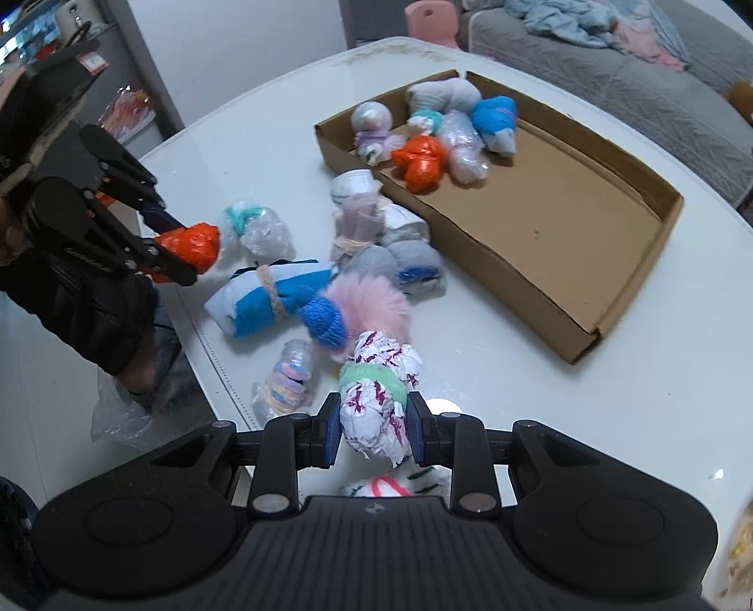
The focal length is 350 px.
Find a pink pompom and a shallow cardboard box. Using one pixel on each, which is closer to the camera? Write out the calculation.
Pink pompom: at (370, 304), depth ≈ 19.0 cm
Shallow cardboard box: at (565, 228), depth ≈ 23.7 cm
Depths: 19.0 < 23.7
Closer: pink pompom
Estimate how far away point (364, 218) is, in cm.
20.5
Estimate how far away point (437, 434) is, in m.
0.097
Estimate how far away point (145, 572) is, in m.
0.034
